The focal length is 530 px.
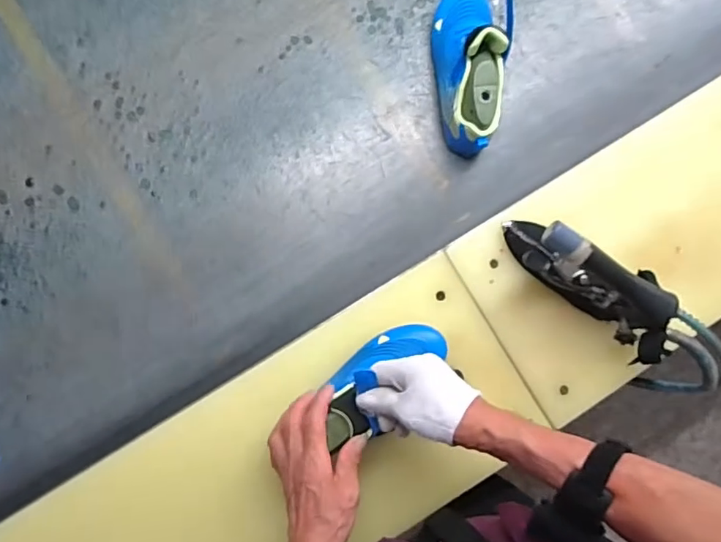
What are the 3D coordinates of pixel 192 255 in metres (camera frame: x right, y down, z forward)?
(-0.218, -0.019, 0.695)

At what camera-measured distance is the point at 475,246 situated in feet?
2.148

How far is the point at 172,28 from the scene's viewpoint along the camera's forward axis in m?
0.722

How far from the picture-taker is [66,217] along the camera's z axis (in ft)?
2.251

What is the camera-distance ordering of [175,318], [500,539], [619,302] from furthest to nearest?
1. [175,318]
2. [619,302]
3. [500,539]

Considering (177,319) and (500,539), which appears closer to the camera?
(500,539)

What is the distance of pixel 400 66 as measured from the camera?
733 mm

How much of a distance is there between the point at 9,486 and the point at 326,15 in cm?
72.3

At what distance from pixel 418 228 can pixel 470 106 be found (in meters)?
0.165

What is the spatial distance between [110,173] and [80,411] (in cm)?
30.4

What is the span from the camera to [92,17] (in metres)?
0.717

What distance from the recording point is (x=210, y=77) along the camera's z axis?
717mm

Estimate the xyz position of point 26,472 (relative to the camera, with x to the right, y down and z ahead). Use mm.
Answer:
(-407, 247, 640)

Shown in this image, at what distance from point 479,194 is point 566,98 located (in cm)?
18.7

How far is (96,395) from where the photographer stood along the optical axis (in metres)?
0.663

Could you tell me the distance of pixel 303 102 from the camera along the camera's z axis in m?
0.716

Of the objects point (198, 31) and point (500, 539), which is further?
point (198, 31)

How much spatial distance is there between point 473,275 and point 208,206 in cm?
35.3

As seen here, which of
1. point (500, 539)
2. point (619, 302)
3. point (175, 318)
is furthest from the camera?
point (175, 318)

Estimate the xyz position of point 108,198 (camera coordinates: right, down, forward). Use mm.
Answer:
(-325, -91, 694)

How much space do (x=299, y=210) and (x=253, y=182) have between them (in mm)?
71

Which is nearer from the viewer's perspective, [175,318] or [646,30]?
[175,318]

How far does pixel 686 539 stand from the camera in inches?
13.95
